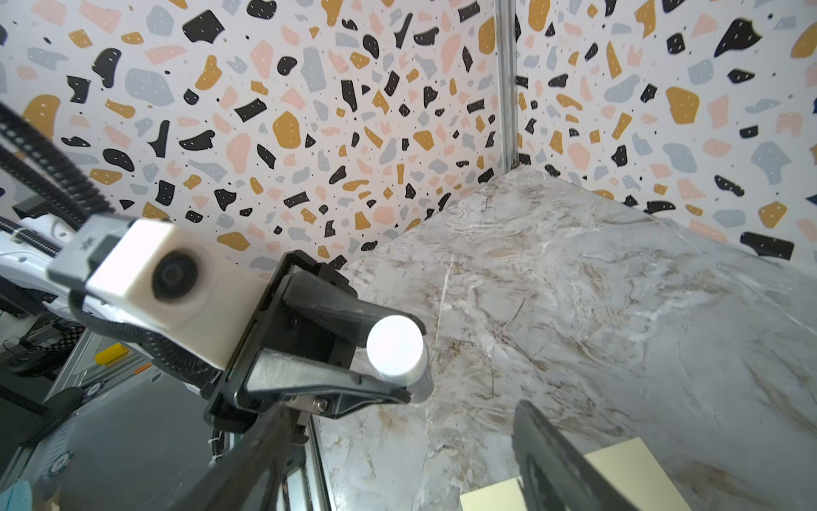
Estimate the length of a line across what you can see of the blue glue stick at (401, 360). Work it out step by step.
Real size ≈ 2.2 cm
Endpoints: (377, 371), (427, 349)
Apparent size = √((427 - 377)² + (371 - 349)²) = 55 px
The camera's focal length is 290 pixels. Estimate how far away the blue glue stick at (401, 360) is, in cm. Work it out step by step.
Depth = focal length × real size / apparent size = 290 × 2.2 / 55 = 11.6 cm
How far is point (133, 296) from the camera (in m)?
0.100
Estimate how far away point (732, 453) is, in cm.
30.4
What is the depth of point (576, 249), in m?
0.549
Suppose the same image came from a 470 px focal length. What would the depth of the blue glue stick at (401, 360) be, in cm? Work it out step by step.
Depth = focal length × real size / apparent size = 470 × 2.2 / 55 = 18.8 cm
